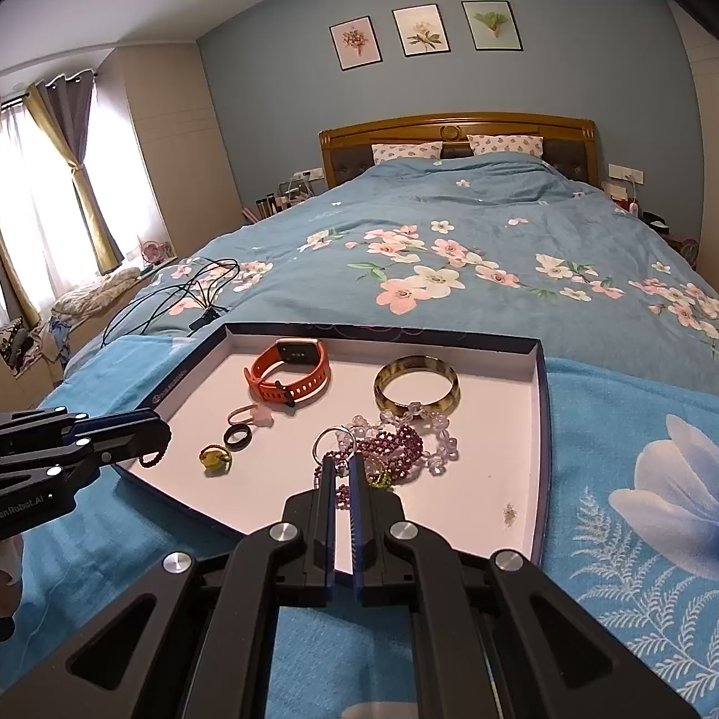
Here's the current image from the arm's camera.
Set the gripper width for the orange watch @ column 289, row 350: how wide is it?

0.068 metres

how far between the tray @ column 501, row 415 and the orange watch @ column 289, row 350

0.180 metres

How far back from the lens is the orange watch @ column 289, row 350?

0.292 metres

